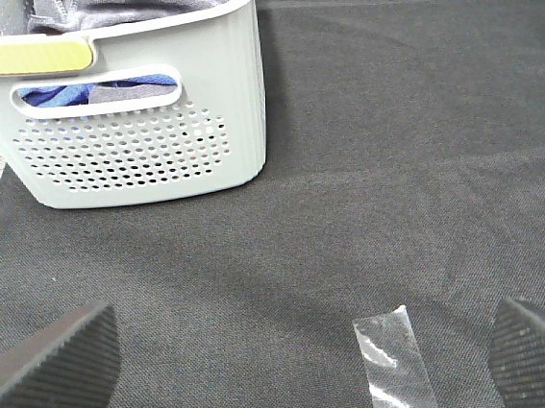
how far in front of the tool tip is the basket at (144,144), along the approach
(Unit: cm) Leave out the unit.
29.5

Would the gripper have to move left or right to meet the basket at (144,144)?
left

